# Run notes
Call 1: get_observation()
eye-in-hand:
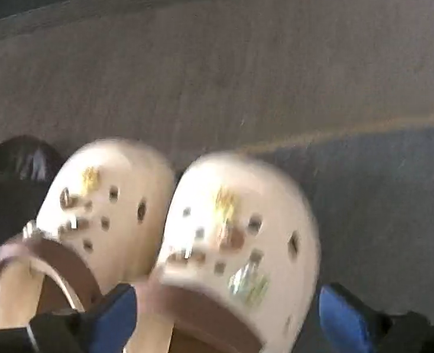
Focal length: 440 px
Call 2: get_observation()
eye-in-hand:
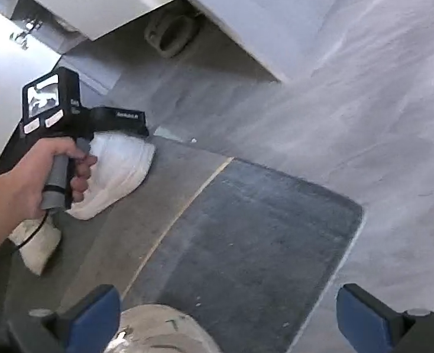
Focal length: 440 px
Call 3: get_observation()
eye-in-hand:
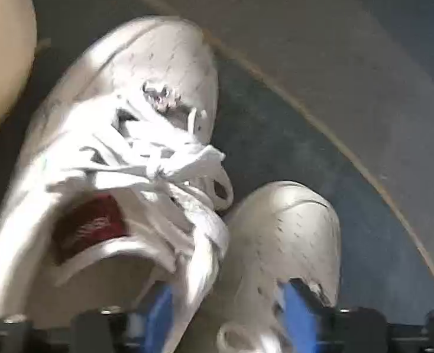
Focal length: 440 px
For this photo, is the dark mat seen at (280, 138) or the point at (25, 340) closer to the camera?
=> The point at (25, 340)
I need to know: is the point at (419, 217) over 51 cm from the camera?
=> Nope
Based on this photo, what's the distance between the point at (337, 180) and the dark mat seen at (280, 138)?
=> About 5.4 cm
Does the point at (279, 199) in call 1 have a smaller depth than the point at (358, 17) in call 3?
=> Yep
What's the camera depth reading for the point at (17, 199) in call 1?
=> About 37.1 cm
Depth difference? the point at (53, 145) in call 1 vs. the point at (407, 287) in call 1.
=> About 16.6 cm
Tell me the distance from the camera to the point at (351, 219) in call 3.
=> About 31.0 cm
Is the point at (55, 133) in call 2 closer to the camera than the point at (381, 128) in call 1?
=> Nope
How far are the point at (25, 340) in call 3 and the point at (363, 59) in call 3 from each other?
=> About 38.4 cm
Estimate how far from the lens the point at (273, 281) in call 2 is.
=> About 35.6 cm
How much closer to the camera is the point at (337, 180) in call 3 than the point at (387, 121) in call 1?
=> 7.3 cm
